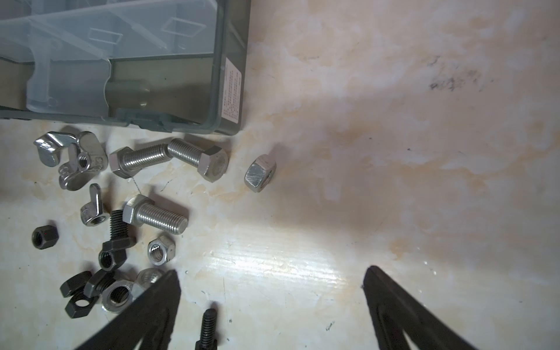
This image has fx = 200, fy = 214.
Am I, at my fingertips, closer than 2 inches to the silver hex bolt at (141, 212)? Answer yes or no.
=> no
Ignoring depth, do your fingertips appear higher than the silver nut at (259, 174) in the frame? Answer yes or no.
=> no
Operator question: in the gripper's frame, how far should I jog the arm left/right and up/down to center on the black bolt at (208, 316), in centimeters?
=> 5.6 to the left; 8.9 down
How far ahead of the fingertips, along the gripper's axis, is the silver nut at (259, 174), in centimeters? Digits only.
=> 6.3
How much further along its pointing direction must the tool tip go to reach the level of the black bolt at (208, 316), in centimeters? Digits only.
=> 3.4
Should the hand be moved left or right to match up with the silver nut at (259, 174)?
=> left
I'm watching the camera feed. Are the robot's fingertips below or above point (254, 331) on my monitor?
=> above
